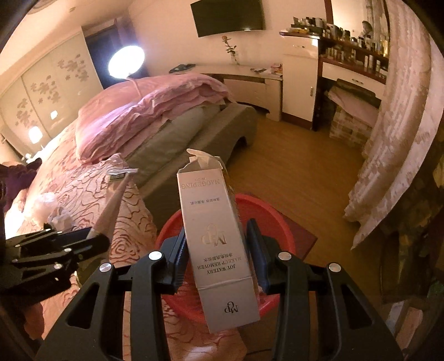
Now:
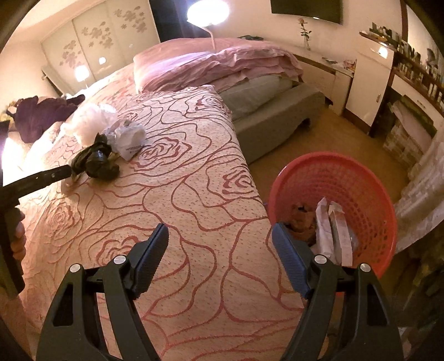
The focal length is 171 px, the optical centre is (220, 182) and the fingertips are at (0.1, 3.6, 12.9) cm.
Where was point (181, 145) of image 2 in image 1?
[91, 224]
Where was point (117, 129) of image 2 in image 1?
[54, 218]
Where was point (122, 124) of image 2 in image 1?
[58, 211]
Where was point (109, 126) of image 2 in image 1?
[51, 213]
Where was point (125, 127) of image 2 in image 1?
[59, 215]
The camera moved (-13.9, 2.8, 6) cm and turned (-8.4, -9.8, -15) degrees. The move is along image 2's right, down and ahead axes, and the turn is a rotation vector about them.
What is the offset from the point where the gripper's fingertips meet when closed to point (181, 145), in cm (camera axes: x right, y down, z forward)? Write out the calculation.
Same point in image 1: (91, 224)
Lens distortion: too large to triangulate
Depth by eye ≈ 20.5 cm
Right of the camera ≈ -4.8 cm
Down from the camera ≈ -4.6 cm
Offset = (right, down, depth) - fingertips = (-4.8, -4.6, 20.5) - (0.1, 3.6, 12.9) = (-4.9, -8.2, 7.6) cm
If I closed now, would that point be between the fingertips? no
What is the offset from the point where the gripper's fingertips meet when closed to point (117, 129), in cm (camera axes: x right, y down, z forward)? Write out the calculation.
Same point in image 1: (54, 218)
Lens distortion: too large to triangulate
Depth by eye ≈ 18.8 cm
Right of the camera ≈ -13.6 cm
Down from the camera ≈ -7.0 cm
Offset = (right, down, depth) - fingertips = (-13.6, -7.0, 18.8) - (0.1, 3.6, 12.9) = (-13.7, -10.6, 5.9) cm
If I closed now, would that point be between the fingertips? no
